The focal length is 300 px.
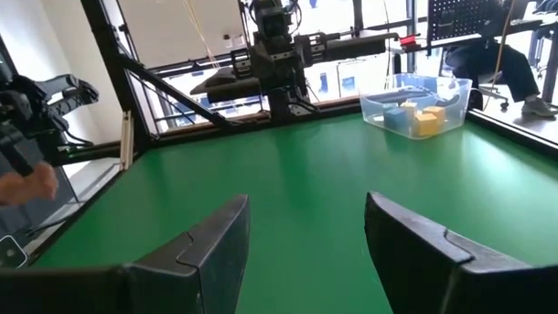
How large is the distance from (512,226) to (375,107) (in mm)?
361

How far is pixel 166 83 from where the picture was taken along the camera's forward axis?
706 millimetres

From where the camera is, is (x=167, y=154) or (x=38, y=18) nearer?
(x=167, y=154)

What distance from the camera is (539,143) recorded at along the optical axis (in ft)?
1.411

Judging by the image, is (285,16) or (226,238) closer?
(226,238)

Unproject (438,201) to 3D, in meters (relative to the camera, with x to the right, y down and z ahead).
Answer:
(0.202, 0.057, 0.372)

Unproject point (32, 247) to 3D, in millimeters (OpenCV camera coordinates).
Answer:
(-343, 126, 413)

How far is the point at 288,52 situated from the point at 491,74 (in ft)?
8.472

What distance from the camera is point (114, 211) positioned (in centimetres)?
49.7

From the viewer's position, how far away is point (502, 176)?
0.396m

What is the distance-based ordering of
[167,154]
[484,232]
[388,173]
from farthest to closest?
1. [167,154]
2. [388,173]
3. [484,232]

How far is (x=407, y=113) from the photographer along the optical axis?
53.6cm

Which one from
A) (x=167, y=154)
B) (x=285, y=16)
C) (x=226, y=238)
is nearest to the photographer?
(x=226, y=238)

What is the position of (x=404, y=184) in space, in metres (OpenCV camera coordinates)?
(0.179, 0.039, 0.418)

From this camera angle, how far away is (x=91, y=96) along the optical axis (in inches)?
33.25

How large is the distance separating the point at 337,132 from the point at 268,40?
0.241 metres

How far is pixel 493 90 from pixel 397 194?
2760 mm

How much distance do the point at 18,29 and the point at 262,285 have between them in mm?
3057

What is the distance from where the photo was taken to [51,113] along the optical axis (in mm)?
705

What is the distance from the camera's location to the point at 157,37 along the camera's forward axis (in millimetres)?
2971

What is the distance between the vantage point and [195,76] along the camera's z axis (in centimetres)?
316.6

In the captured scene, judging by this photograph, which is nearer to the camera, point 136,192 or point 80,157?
point 136,192

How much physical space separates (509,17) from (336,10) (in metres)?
1.443
